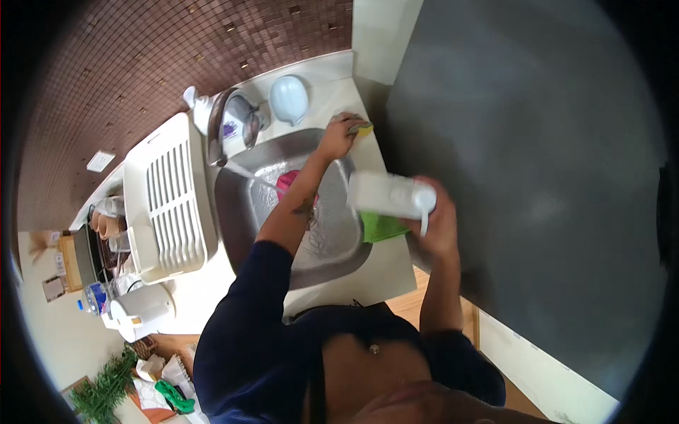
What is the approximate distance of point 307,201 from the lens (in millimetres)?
391

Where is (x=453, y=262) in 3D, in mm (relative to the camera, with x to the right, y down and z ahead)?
(172, 68, 297)

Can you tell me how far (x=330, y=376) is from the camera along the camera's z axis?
0.571 ft

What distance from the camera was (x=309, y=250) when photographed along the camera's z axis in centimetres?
71.2

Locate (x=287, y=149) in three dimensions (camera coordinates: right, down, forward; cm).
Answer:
(-18.2, -22.6, 68.6)

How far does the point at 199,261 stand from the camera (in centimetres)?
44.8

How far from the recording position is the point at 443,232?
28.4 cm

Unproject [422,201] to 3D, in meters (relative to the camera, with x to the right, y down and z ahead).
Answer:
(0.088, -0.018, 0.225)

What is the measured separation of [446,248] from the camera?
0.287 metres

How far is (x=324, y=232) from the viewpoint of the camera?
27.62 inches

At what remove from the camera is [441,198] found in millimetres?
281

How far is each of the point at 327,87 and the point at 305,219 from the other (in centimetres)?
35.5

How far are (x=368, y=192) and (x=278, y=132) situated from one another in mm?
343

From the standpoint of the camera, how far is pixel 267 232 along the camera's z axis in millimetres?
360
